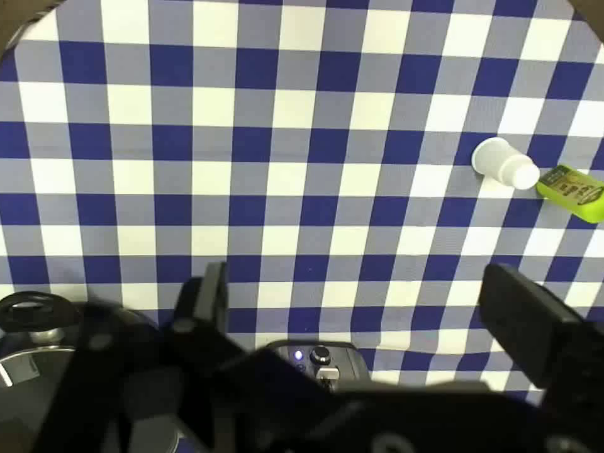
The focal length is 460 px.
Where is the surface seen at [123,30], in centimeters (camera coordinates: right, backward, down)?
(-17.6, -44.4, -19.4)

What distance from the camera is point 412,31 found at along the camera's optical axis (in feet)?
1.603

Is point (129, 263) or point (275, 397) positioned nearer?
point (275, 397)

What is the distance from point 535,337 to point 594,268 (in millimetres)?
626

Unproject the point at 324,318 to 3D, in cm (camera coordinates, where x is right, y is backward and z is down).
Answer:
(3.1, -63.7, 12.7)

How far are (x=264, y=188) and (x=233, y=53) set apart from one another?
153 mm

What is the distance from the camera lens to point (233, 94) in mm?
488

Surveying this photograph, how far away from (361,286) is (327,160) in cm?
18.5

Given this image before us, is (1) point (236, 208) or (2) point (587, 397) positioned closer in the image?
(2) point (587, 397)

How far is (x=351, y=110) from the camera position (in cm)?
51.5

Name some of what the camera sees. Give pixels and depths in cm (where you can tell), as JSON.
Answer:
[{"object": "lit light", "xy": [297, 355]}, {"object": "lever", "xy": [328, 374]}, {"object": "toaster", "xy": [351, 359], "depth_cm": 63.2}]

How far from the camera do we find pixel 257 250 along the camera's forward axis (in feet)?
1.887

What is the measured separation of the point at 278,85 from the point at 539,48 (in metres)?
0.283

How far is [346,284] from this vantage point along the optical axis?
61.7cm

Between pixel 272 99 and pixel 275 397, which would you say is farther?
pixel 272 99

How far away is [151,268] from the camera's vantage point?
564 millimetres

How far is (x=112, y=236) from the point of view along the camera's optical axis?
537 mm

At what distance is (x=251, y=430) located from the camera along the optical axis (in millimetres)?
95
